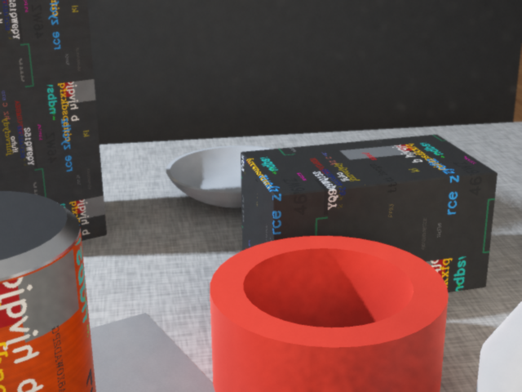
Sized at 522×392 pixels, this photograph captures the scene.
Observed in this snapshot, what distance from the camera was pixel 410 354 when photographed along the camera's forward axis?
0.33m

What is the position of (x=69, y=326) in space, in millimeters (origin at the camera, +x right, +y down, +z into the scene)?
(-64, 44, 277)

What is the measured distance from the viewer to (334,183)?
1.409ft

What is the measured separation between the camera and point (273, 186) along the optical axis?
426 mm

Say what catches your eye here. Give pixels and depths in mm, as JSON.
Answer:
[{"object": "box", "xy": [377, 200], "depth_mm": 431}]

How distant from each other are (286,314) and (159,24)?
0.41 meters

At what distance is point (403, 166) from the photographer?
454 millimetres

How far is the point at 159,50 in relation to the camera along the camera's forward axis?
0.76 metres

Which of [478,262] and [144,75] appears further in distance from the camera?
[144,75]

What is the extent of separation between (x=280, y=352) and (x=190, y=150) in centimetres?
39.8

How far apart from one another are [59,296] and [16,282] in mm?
19

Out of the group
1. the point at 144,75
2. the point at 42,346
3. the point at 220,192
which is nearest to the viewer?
the point at 42,346

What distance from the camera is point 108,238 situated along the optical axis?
0.54 meters

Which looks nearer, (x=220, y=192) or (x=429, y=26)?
(x=220, y=192)

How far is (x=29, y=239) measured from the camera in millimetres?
267

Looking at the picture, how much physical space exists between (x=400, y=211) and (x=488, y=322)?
0.244 feet

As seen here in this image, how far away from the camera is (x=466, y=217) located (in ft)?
1.47

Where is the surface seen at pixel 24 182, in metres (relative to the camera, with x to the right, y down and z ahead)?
(-0.144, -0.008, 0.501)
